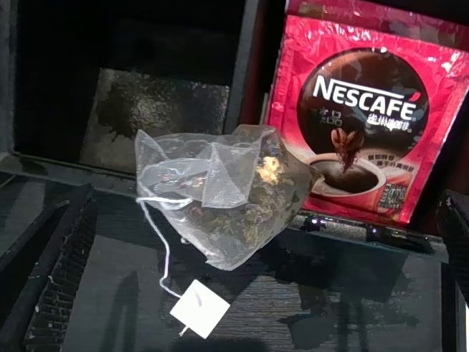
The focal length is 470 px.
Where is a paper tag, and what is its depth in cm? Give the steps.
Position in the image: (201, 308)
Opposite edges: (181, 295), (218, 322)
Apparent size = √((218 − 181)² + (322 − 295)²) = 46 px
Actual size ≈ 2.1 cm
Distance = focal length × actual size / apparent size = 470 × 2.1 / 46 = 21.5 cm
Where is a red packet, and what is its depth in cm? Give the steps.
Position in the image: (370, 85)
Opposite edges: (269, 104), (443, 142)
Apparent size = √((443 − 269)² + (142 − 104)²) = 178 px
Actual size ≈ 6.3 cm
Distance = focal length × actual size / apparent size = 470 × 6.3 / 178 = 16.6 cm
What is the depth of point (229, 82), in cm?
20.8
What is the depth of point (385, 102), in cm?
16.0
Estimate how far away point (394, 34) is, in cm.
15.5
